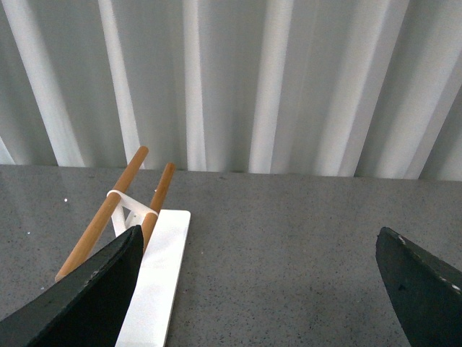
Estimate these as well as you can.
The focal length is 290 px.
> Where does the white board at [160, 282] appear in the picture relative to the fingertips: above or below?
In the picture, the white board at [160, 282] is below the fingertips.
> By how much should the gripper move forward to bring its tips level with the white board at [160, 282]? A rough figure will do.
It's 0.19 m.
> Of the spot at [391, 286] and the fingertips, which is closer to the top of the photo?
The fingertips are closer to the top edge than the spot at [391, 286].
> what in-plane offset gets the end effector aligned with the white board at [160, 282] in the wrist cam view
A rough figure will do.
0.10 m to the left and 0.25 m down should do it.
